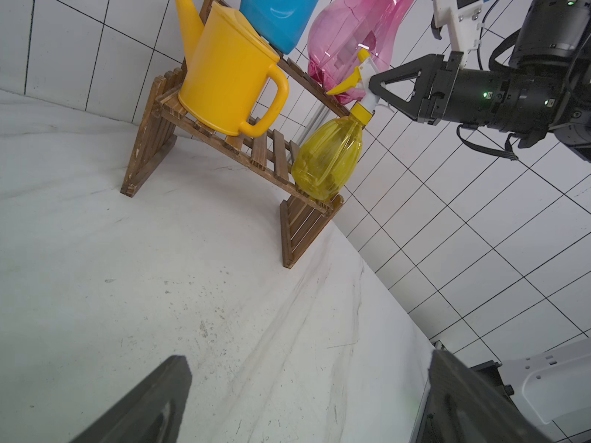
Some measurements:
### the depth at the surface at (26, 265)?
0.235 meters.

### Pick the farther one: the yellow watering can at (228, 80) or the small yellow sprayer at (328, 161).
The small yellow sprayer.

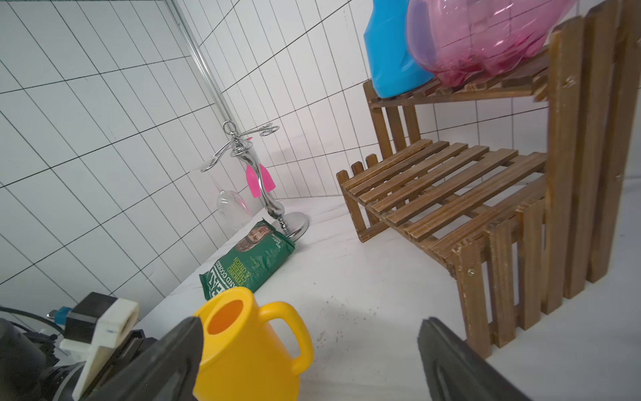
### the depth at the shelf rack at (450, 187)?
0.315 meters.

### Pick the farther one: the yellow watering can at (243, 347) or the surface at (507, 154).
The surface at (507, 154).

